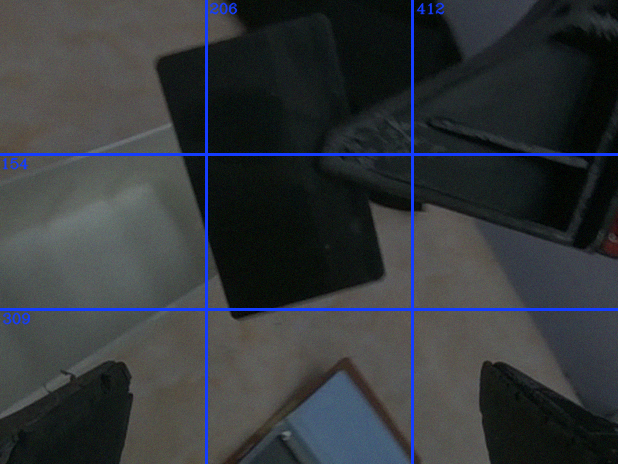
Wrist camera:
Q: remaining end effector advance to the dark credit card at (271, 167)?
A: 6.8cm or so.
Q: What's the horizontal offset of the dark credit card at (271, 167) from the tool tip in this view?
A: 1.0cm to the left.
